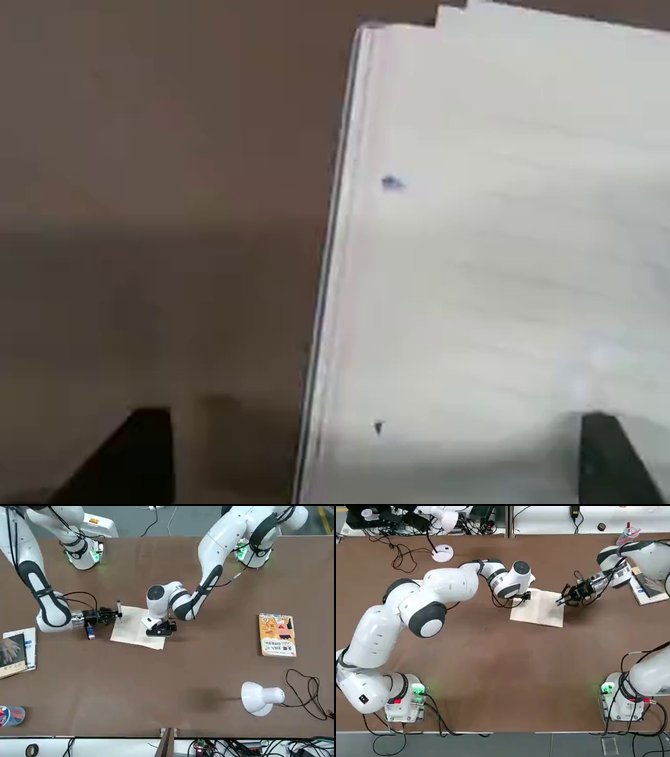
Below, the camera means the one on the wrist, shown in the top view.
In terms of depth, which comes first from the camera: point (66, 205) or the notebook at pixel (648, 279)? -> the notebook at pixel (648, 279)
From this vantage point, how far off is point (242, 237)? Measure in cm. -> about 16.0 centimetres
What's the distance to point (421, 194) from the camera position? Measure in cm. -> about 14.6 centimetres
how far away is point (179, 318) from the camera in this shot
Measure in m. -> about 0.165 metres
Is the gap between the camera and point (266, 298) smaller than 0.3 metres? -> yes
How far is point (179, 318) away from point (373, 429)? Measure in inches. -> about 2.0 inches
